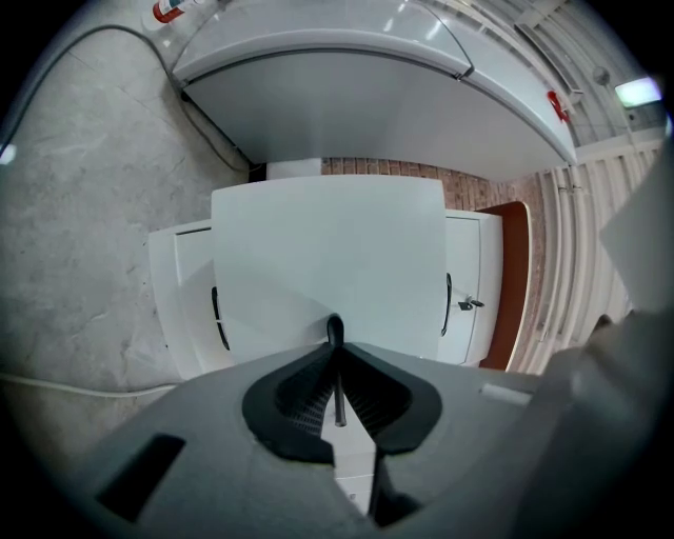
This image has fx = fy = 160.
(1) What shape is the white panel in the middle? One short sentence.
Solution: It is roughly rectangular.
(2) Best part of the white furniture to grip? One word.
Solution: Handle
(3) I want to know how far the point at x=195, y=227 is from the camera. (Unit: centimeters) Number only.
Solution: 20.1
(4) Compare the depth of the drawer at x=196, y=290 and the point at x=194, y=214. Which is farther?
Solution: point at x=194, y=214
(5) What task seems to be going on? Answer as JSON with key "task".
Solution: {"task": "opening or closing a drawer"}
